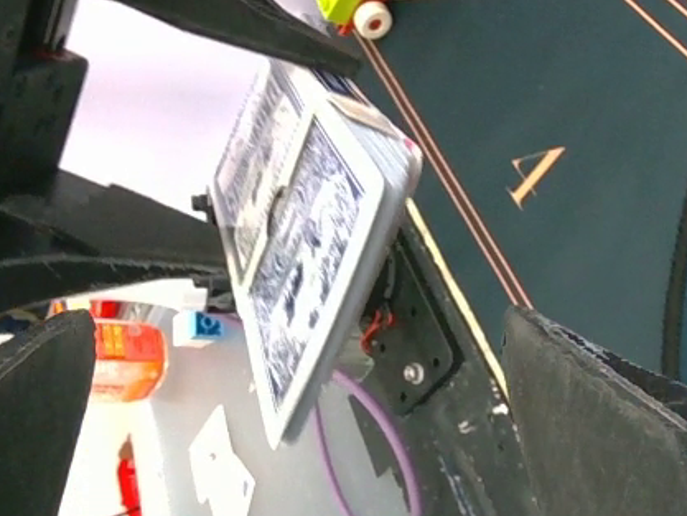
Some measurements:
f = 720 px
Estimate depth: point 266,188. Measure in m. Somewhere near 0.194 m.
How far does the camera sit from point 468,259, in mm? That's 464 mm.
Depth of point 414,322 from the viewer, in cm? Depth: 48.8 cm.
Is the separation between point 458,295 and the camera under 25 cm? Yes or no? No.
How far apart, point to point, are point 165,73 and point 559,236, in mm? Straight line: 439 mm.
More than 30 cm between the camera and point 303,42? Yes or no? No.
